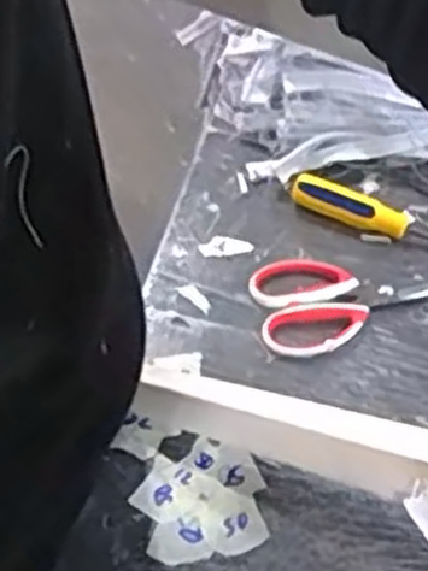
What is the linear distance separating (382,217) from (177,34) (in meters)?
0.431

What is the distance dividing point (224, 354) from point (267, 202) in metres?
0.185

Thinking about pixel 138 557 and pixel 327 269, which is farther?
pixel 327 269

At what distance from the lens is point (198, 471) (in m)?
0.755

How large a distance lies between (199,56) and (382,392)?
24.55 inches

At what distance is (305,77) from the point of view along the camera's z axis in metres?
0.941

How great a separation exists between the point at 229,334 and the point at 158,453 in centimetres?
12.8

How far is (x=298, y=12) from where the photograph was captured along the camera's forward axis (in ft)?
1.459

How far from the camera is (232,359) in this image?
0.817m

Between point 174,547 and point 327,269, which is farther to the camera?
point 327,269

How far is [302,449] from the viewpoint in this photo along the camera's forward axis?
698 millimetres

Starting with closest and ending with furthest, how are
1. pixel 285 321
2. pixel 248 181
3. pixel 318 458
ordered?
pixel 318 458, pixel 285 321, pixel 248 181

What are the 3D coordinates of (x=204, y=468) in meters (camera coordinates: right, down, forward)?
(-0.008, 0.146, 0.758)

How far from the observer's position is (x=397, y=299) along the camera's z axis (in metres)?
0.856

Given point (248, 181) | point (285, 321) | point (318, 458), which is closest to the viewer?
point (318, 458)

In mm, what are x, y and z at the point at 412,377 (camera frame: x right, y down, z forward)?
(171, 79, 807)

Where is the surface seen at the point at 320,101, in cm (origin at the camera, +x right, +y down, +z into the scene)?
(10.5, -18.0, 94.2)

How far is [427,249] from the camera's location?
89.5cm

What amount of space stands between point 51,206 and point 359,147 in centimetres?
58.6

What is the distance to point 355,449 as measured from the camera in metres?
0.680

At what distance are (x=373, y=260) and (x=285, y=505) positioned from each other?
260mm

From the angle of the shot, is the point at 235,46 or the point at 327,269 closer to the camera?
the point at 327,269

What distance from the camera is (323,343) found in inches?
32.23
